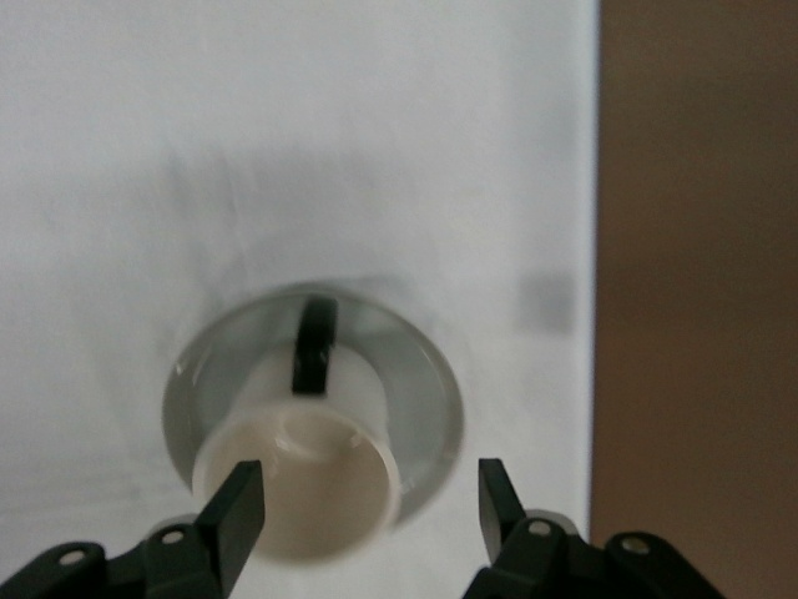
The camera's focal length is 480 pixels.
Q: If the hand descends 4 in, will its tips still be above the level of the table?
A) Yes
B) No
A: A
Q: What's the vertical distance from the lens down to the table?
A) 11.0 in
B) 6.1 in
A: A
